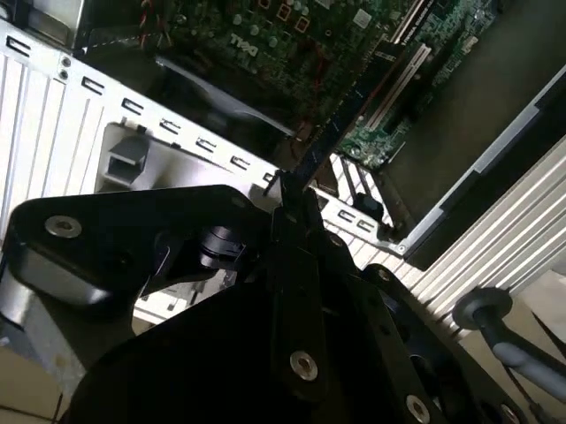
Which one is closer up, the spot at [343, 35] or the spot at [104, 94]? Answer in a sentence.
That's the spot at [104, 94].
Estimate the distance from the camera to the spot at [334, 68]. Measure in centimetres. Tell me briefly.
Looks like 32.8 centimeters.
What's the length of the vector from the spot at [285, 132] to the spot at [270, 96]? Measure in centimetres. Tell me briefly.
Approximately 6.4 centimeters.
closer one? the spot at [34, 87] / the spot at [285, 132]
Answer in a sentence.
Pretty sure it's the spot at [285, 132].
